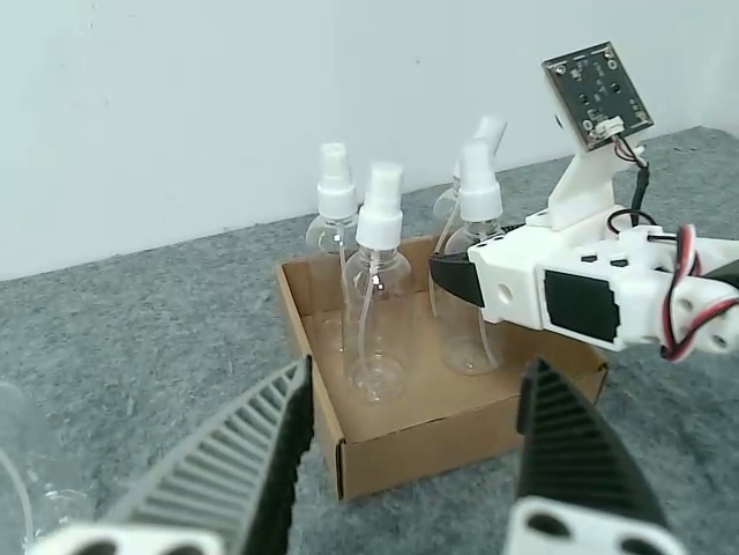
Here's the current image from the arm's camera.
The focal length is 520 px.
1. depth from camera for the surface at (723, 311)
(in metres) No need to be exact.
0.17m
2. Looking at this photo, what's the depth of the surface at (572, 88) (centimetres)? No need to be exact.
21cm
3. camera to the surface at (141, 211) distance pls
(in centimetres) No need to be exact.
46cm
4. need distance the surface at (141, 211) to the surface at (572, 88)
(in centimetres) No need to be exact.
38cm
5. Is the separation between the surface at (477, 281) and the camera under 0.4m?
yes
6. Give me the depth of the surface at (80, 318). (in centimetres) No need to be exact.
39cm
